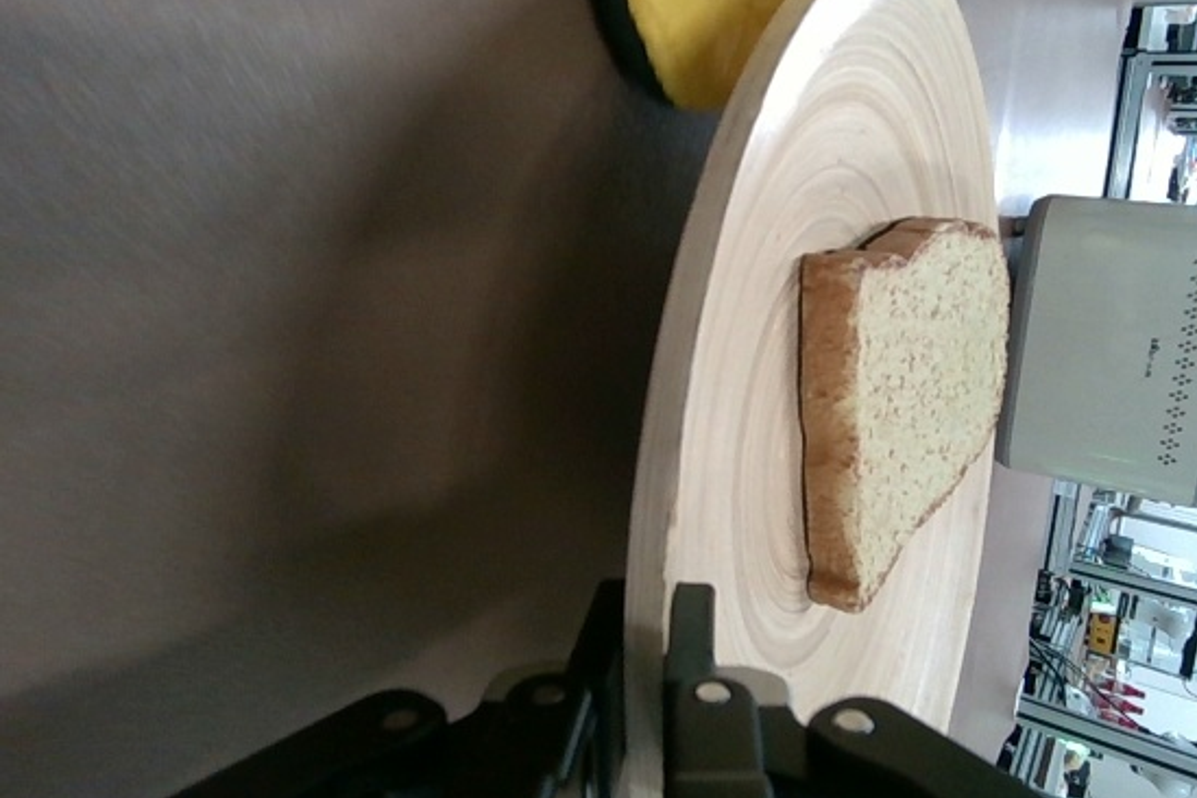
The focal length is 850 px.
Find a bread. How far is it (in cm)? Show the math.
Pixel: (903, 315)
Endpoints: (900, 555), (905, 222)
Size in the image = √((905 - 900)² + (555 - 222)²) = 333 px
Actual size ≈ 11.3 cm
Distance = focal length × actual size / size in the image = 850 × 11.3 / 333 = 28.8 cm
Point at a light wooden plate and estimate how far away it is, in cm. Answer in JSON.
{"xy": [855, 123], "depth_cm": 25.0}
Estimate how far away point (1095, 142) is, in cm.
116.8
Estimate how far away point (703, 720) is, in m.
0.11
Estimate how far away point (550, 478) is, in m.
0.21
